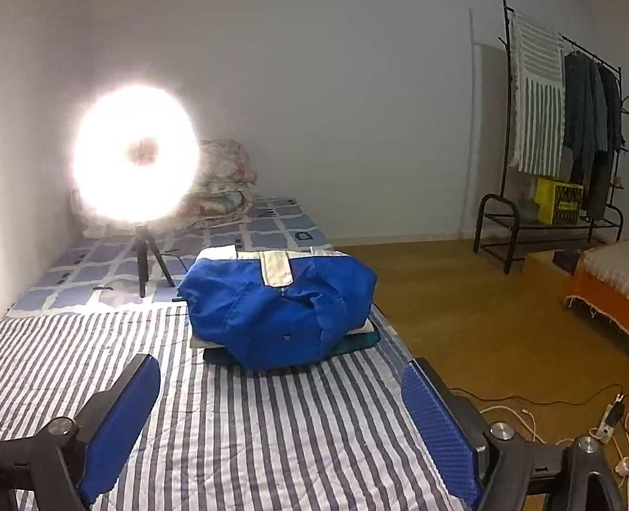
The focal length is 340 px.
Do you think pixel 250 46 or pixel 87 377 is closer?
pixel 87 377

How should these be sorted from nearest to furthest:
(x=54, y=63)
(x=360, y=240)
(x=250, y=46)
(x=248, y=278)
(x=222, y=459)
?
(x=222, y=459)
(x=248, y=278)
(x=54, y=63)
(x=250, y=46)
(x=360, y=240)

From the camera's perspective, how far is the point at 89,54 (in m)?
1.207

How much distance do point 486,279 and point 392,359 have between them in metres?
1.251

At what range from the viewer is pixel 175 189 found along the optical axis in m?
0.813

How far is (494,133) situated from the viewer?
1926mm

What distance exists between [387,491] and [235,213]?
1166 millimetres

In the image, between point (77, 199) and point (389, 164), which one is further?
point (389, 164)

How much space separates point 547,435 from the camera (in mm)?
695

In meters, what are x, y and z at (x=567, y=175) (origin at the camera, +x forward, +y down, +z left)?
(1.837, -0.539, -1.747)

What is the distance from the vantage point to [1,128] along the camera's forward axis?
2.241ft

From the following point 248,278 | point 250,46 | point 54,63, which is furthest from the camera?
point 250,46

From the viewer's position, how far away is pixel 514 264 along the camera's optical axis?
1.738m

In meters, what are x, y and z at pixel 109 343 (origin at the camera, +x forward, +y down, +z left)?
(0.571, 0.173, 0.397)

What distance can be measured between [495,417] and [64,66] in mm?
2067

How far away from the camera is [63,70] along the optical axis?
1.045 metres

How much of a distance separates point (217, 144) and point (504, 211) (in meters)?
1.722

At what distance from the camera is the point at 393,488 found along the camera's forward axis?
1.085ft

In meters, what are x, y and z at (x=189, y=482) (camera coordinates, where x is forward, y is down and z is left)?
(0.330, 0.276, 0.143)

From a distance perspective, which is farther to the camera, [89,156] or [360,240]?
[360,240]

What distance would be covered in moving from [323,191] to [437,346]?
102.1 cm

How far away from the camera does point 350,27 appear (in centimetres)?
149.5

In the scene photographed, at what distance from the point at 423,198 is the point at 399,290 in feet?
2.477
